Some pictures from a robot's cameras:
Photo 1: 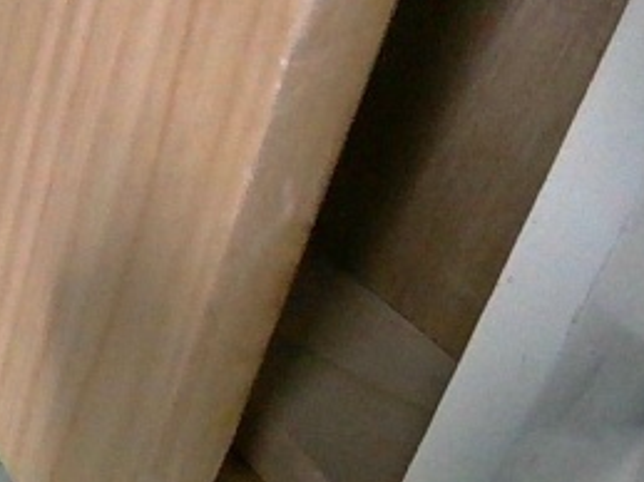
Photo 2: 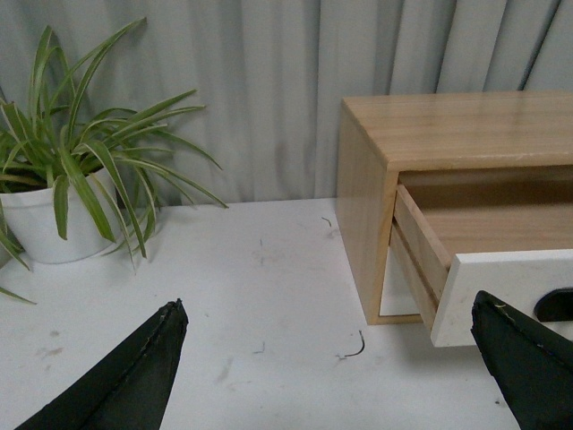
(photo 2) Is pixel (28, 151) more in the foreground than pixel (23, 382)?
no
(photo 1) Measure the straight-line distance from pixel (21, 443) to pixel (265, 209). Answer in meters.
0.059 m
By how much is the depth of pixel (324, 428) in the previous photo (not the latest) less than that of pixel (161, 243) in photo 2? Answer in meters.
0.441 m
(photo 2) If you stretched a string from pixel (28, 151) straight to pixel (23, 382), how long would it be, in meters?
0.301 m
